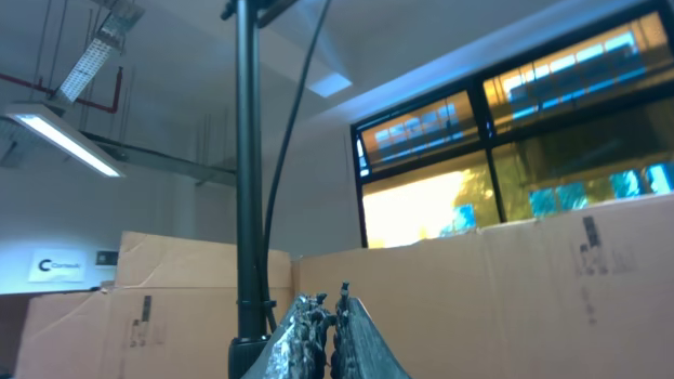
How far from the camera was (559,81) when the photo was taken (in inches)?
95.99

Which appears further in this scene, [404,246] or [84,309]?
[404,246]

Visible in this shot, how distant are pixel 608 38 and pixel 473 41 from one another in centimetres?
84.2

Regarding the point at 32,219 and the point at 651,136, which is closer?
the point at 651,136

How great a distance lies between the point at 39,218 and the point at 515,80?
4325mm

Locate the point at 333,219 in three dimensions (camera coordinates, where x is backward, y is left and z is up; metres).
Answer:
(-3.345, 0.030, -0.281)

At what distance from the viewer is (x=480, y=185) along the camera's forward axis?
270.4 cm

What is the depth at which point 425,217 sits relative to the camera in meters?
2.94

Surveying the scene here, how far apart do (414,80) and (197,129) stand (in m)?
2.70

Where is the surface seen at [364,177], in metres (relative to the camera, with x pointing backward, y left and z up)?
(-3.376, -0.259, 0.120)

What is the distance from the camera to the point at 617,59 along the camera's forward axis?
224.6cm

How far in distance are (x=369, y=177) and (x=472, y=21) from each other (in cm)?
153.0

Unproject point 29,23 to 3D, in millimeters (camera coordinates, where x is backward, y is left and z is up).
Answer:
(-2509, 2240, 1212)

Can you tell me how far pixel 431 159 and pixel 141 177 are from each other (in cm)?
324.8

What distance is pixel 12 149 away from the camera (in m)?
3.03

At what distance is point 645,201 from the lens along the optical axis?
0.71m

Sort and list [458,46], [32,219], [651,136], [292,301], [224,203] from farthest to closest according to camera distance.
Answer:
[224,203], [32,219], [458,46], [651,136], [292,301]

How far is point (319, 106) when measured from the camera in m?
3.30

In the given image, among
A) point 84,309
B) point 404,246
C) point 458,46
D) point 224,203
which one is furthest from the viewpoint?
point 224,203

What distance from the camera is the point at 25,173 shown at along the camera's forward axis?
324.3 centimetres

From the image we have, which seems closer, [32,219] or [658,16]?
[658,16]

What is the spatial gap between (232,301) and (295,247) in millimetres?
2401

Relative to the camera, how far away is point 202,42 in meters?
2.84
